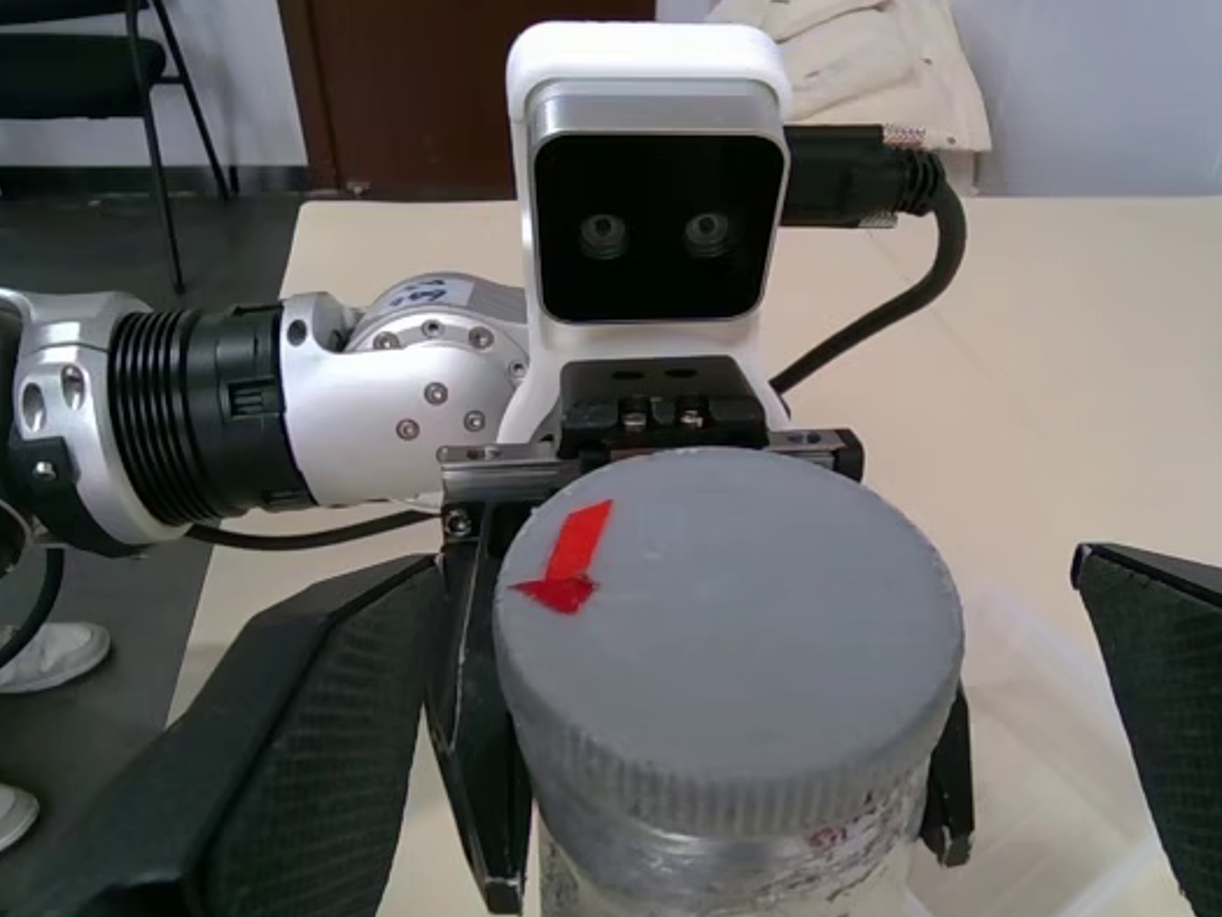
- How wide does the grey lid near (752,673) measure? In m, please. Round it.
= 0.04
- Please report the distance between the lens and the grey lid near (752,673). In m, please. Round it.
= 0.08
